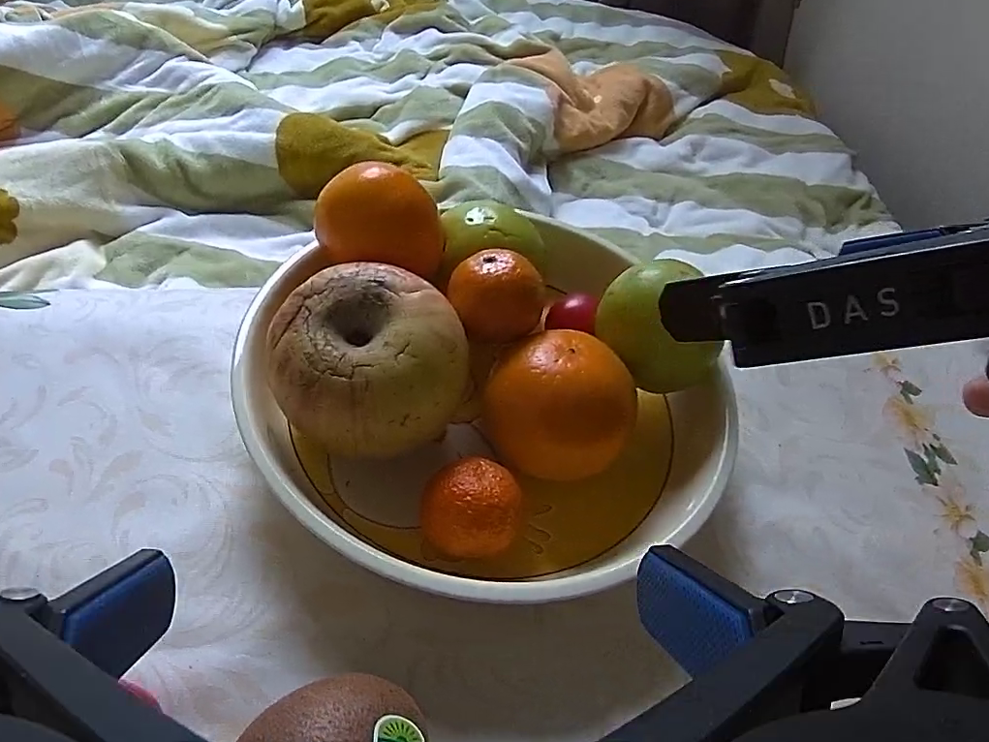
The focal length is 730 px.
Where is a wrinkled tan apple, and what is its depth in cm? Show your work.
Location: (369, 350)
Edges: (268, 360), (468, 360)
Span in pixels = 468 - 268 = 200 px
True span ≈ 6.7 cm
Distance = focal length * true span / span in pixels = 730 * 6.7 / 200 = 24.5 cm
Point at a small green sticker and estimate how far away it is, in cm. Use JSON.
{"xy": [396, 739], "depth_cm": 18.1}
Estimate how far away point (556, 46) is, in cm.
96.2
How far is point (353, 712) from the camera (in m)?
0.182
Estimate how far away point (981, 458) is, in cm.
29.2
